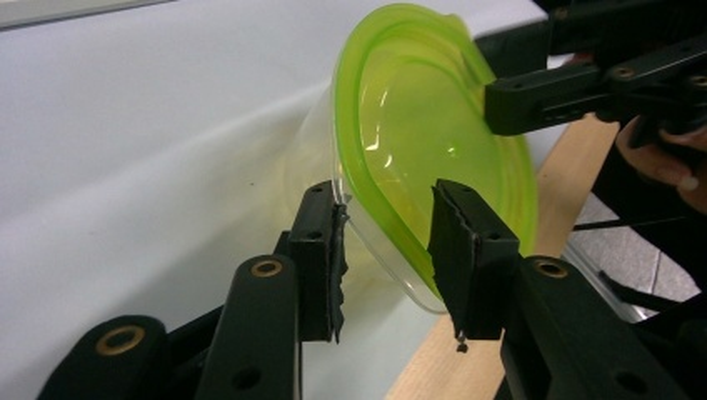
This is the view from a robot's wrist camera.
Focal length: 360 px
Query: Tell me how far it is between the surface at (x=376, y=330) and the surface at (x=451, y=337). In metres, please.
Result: 0.053 metres
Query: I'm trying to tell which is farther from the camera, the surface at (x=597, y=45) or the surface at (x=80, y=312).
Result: The surface at (x=597, y=45)
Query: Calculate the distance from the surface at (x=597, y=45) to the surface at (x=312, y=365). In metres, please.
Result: 0.192 metres
